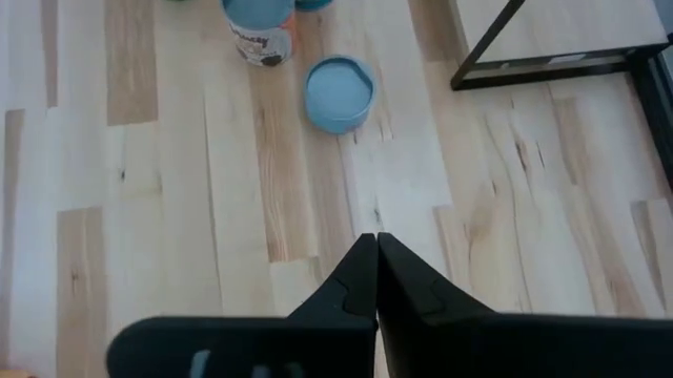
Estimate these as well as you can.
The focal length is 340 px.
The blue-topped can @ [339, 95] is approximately 65 mm in width.
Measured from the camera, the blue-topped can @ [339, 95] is 310 mm away.
